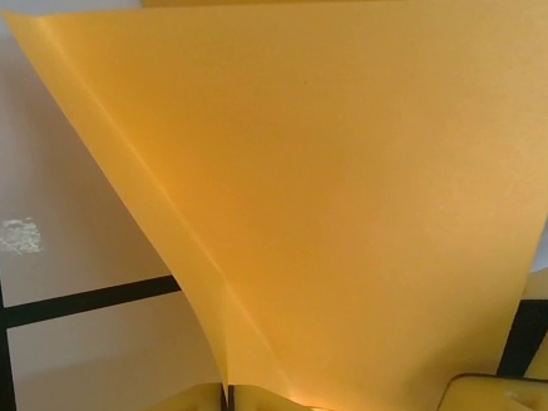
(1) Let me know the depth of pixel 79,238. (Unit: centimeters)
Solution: 9.5 centimeters.
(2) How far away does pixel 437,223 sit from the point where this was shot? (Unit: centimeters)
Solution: 8.8 centimeters.
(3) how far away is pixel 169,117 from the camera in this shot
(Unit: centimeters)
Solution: 8.2 centimeters.
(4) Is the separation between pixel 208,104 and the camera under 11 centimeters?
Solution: Yes.
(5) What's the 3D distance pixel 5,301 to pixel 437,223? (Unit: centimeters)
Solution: 7.8 centimeters.
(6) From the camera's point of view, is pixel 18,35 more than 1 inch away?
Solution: Yes.
